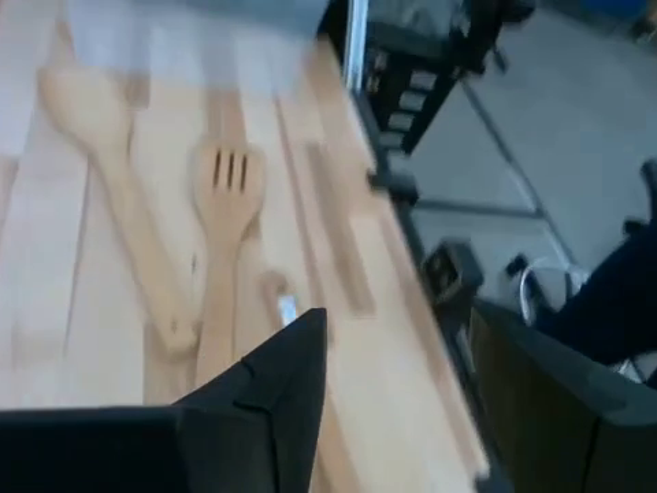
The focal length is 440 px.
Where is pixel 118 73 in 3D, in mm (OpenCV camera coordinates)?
(-206, -171, 453)

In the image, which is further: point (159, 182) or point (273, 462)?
point (159, 182)

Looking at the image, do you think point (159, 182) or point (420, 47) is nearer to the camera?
point (159, 182)

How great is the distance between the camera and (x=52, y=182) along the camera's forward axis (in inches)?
13.93

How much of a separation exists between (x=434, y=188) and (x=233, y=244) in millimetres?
1733

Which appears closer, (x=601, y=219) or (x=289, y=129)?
(x=289, y=129)

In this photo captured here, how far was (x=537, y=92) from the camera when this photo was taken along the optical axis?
305.7 centimetres

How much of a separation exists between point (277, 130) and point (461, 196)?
5.518ft

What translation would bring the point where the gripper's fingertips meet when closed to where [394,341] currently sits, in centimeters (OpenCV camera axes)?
(3.6, 5.8, 25.4)

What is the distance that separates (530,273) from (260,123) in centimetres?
162.5

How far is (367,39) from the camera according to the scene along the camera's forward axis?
66.1cm

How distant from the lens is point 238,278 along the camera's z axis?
1.158 feet

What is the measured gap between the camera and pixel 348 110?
0.551m

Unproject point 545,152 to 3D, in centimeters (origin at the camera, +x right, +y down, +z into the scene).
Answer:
(129.2, -55.8, 253.9)

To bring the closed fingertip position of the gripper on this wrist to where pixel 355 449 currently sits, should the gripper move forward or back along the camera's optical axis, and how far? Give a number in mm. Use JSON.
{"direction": "forward", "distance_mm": 190}

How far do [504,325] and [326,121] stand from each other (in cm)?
46.3

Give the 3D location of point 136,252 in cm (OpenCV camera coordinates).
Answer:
(-14.1, 0.5, 33.9)

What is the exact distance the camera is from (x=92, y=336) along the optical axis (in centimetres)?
29.3

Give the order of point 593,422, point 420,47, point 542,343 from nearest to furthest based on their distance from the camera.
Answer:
point 593,422 < point 542,343 < point 420,47

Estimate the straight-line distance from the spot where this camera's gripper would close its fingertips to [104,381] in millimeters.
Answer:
239

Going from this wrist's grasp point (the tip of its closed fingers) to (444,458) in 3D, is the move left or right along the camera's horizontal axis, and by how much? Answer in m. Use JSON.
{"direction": "right", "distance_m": 0.065}

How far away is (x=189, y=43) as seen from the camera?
0.525m

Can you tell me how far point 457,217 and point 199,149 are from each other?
1648mm

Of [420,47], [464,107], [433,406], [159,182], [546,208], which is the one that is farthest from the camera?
[464,107]

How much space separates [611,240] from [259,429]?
2605 mm

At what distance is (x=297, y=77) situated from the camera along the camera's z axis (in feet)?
1.832

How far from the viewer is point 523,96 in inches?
115.26
